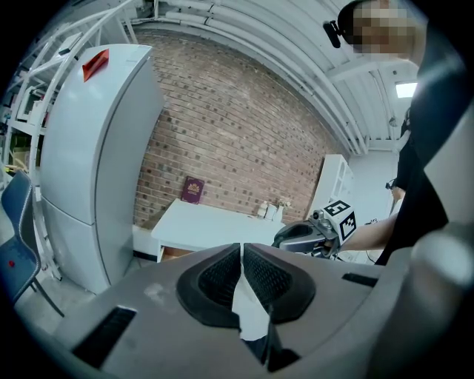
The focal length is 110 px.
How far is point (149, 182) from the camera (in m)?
0.809
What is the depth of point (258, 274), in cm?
7.5
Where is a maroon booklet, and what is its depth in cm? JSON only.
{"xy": [193, 187], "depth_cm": 91.4}
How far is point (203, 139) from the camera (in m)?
0.906
